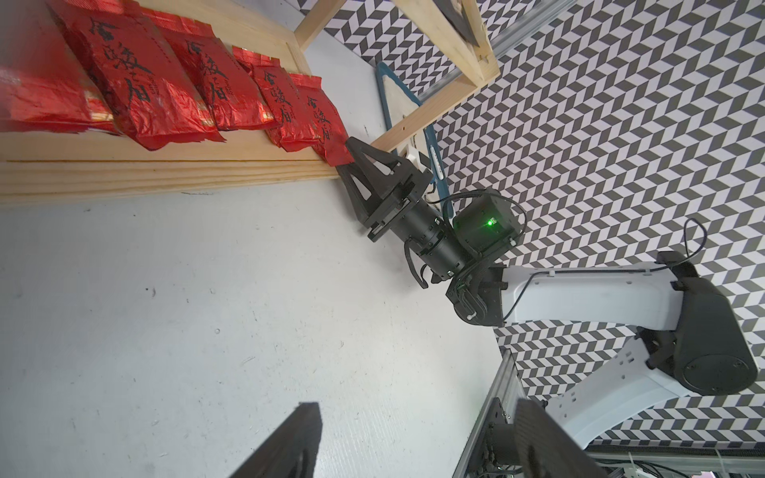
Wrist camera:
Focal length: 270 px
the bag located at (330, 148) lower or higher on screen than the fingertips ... higher
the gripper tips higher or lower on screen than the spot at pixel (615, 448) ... higher
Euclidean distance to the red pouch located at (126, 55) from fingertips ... 258 mm
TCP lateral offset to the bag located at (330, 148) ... left: 91 mm
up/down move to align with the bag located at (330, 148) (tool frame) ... up: 51 mm
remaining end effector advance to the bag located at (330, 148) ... 287 mm
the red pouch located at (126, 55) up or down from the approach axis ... up
